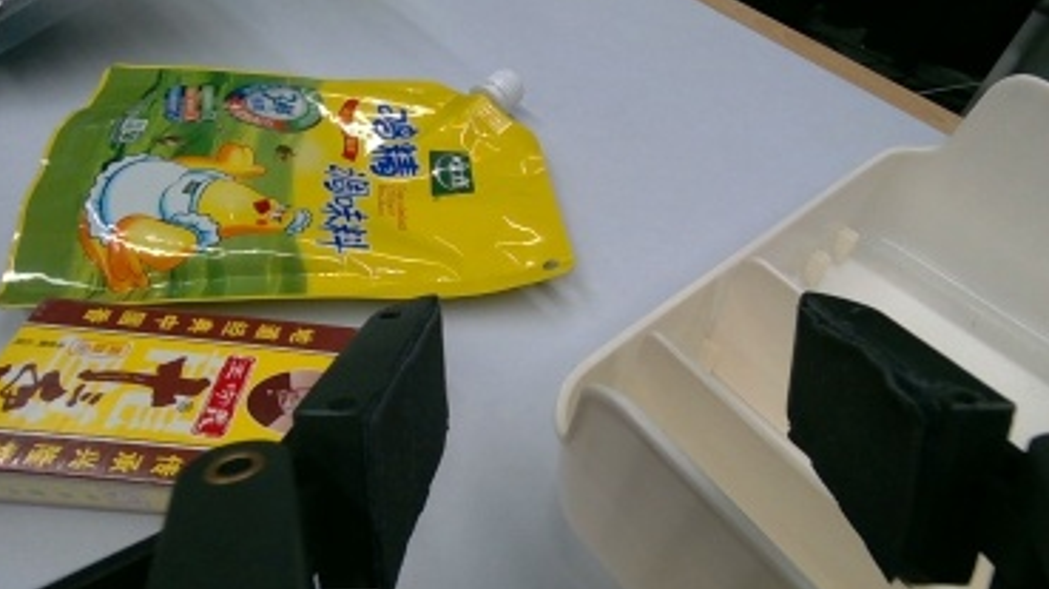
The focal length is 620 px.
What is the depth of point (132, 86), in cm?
28.5
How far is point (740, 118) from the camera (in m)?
0.37
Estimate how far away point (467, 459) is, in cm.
20.6
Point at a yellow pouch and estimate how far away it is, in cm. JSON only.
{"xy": [297, 189], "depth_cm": 26.0}
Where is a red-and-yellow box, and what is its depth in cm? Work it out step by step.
Position in the image: (135, 391)
Opposite edges: (149, 511), (163, 309)
Size in pixels = sqrt((163 - 149)^2 + (511 - 309)^2) = 202 px
Physical size ≈ 6.4 cm
Depth = focal length * physical size / size in pixels = 620 * 6.4 / 202 = 19.6 cm
